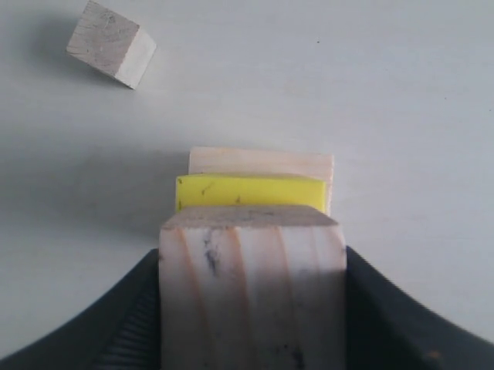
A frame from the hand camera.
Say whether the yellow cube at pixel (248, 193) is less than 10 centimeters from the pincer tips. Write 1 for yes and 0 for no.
1
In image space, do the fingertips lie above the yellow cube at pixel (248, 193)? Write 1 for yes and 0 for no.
0
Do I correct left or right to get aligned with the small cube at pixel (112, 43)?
left
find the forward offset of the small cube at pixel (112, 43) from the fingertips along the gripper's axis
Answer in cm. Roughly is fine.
16 centimeters
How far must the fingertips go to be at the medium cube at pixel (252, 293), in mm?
22 millimeters
